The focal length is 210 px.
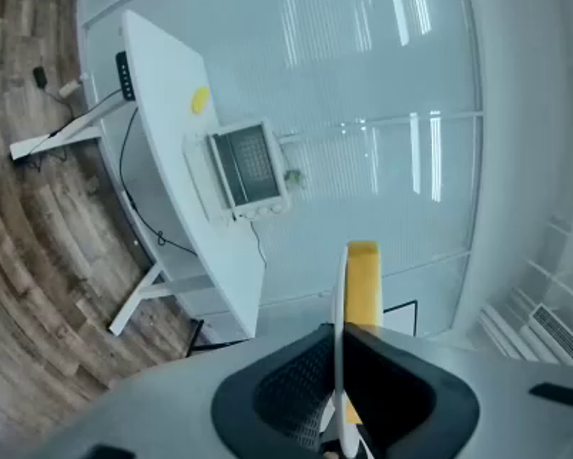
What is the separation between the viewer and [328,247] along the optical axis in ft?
4.677

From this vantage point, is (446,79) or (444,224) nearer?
(446,79)

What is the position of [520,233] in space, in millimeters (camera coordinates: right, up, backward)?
(2251, -68, -1351)

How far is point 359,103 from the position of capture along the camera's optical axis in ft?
3.329

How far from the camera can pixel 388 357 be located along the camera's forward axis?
0.216 ft

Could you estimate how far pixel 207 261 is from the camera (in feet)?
2.366

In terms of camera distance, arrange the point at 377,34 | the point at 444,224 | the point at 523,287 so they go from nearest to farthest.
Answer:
the point at 377,34
the point at 444,224
the point at 523,287

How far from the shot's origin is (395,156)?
1137 millimetres

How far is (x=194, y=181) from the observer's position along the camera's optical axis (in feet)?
2.387

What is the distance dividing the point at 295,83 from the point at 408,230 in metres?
1.194

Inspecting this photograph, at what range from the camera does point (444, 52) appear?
0.822m

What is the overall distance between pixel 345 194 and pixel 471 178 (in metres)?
0.971

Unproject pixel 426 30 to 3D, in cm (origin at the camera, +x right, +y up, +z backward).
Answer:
(75.0, 115.7, -77.9)

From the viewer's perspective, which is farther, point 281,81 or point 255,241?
point 255,241

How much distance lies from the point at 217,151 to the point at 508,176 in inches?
80.29

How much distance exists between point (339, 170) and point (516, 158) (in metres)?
1.489

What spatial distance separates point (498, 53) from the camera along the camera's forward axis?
0.734 m

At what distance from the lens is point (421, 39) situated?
31.90 inches

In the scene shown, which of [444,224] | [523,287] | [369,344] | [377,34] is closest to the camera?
[369,344]

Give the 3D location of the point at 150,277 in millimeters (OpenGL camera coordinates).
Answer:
(-883, -308, -1315)

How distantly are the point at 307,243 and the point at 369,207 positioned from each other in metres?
0.471

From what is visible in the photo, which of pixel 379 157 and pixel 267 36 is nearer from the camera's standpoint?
pixel 267 36

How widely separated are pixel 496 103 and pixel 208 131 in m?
1.799
